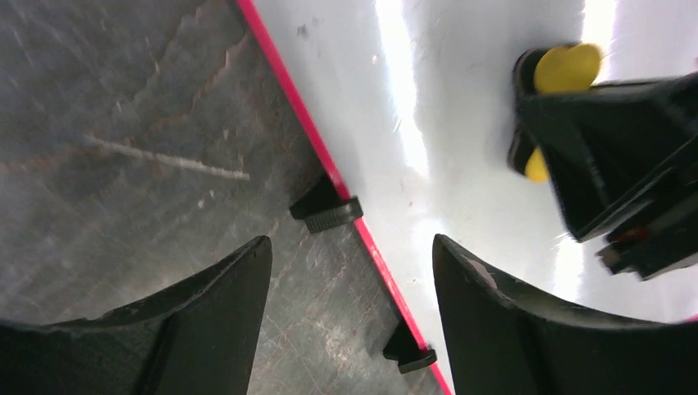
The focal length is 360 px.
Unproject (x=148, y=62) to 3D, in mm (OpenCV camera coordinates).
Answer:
(-83, -54, 141)

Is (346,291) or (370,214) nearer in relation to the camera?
(370,214)

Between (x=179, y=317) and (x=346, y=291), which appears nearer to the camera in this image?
(x=179, y=317)

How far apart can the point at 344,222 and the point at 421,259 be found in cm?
6.4

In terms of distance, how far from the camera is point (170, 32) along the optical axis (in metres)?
0.146

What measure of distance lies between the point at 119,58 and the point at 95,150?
3.6cm

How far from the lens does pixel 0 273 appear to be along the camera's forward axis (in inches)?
4.56

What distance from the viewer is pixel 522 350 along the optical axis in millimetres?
70

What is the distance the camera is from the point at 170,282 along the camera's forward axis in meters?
0.156

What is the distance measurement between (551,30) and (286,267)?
184 mm

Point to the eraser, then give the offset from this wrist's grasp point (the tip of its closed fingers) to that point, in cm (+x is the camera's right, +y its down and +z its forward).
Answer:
(568, 67), offset (10.5, -8.1, 2.0)

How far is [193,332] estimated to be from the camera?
0.074 metres

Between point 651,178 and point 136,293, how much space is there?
19.6cm

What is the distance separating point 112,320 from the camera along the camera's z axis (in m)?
0.066

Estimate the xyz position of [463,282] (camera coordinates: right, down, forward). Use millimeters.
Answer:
(32, 25, 106)

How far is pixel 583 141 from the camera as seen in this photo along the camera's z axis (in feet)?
0.485

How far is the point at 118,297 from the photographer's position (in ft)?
0.463

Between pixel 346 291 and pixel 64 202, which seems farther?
pixel 346 291
